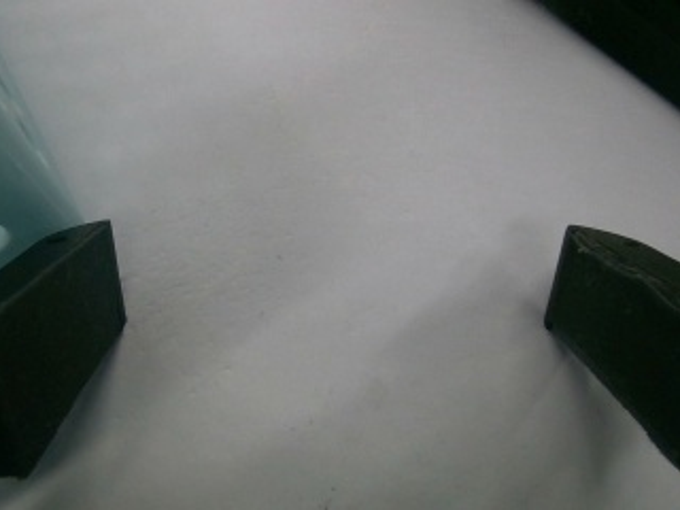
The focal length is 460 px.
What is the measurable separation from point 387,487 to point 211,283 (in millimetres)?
53

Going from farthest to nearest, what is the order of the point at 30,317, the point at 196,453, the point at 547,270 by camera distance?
the point at 547,270, the point at 196,453, the point at 30,317

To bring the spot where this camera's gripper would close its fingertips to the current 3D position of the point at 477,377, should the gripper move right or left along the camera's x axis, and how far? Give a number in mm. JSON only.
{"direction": "right", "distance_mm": 26}

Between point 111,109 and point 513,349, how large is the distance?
0.112m

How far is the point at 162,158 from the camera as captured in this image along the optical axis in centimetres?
10.9

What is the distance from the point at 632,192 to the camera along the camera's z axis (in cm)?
12.0

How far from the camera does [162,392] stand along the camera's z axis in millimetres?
87

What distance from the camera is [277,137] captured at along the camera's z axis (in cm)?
11.6

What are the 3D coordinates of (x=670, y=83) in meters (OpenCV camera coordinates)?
(0.093, -0.049, 0.137)

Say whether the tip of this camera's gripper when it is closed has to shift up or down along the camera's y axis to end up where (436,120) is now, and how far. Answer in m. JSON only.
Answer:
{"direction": "up", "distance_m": 0.042}

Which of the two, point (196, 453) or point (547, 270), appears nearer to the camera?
point (196, 453)

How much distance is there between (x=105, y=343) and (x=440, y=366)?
0.214ft

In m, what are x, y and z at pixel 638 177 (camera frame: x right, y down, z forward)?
(0.075, -0.020, 0.122)

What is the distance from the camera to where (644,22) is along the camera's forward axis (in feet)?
0.456

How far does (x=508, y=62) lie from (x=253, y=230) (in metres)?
0.090

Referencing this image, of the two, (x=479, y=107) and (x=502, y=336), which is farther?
(x=479, y=107)

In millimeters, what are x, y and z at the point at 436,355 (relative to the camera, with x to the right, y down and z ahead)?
(20, 21, 96)

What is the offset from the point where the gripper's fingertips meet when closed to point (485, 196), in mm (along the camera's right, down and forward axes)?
(33, -21, 1)

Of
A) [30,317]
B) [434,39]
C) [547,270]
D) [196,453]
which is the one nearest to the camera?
[30,317]

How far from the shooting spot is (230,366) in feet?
0.296

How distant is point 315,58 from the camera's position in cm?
12.8

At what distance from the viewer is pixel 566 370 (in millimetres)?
97

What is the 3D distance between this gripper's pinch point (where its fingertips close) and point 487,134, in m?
0.053

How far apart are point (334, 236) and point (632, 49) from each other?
0.358 feet

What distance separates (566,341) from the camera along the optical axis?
9.3 cm

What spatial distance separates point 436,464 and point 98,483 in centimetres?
6.2
